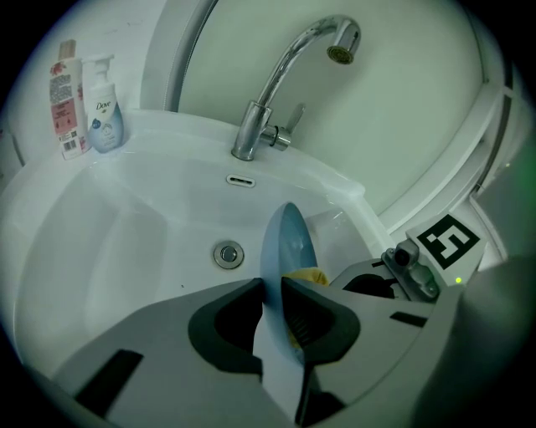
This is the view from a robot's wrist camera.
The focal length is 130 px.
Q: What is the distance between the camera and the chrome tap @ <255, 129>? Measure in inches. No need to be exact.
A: 8 inches
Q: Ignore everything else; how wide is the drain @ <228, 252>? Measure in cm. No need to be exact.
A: 6 centimeters
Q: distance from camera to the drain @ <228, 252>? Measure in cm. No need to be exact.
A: 25 centimeters
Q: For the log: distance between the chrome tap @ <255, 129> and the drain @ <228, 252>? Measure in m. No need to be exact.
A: 0.24 meters
